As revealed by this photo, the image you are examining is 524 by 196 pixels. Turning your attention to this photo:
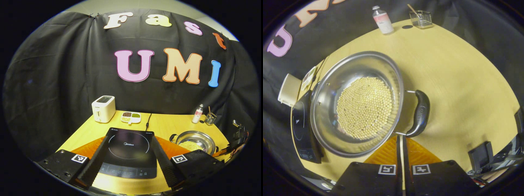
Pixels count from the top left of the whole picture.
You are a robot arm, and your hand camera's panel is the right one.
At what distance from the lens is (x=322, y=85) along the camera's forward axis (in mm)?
254

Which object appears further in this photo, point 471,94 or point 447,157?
point 471,94

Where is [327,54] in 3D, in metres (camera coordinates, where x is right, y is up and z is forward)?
(-0.442, 0.323, 0.480)

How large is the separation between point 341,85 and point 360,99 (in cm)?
9.9

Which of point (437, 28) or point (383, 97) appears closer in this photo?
point (383, 97)

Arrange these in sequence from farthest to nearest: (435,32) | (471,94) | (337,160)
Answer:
(435,32)
(337,160)
(471,94)

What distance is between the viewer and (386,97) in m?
0.243

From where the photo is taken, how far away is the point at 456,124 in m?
0.171

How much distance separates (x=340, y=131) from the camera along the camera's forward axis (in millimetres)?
245

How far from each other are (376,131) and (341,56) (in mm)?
456

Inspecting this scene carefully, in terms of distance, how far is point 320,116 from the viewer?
244 mm

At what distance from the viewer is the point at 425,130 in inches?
7.41

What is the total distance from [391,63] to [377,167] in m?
0.191

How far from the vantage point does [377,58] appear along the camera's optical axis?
8.49 inches

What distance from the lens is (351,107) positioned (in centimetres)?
26.7

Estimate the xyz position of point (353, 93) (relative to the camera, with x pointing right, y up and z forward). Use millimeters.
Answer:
(-122, 14, 282)

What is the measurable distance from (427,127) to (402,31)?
0.448 meters

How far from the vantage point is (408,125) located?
0.204 metres

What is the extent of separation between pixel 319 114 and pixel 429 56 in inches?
15.52

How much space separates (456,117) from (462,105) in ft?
0.109

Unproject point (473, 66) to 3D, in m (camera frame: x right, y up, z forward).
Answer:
(0.226, 0.103, 0.200)

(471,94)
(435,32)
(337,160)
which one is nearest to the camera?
(471,94)

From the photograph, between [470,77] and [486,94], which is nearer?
[486,94]
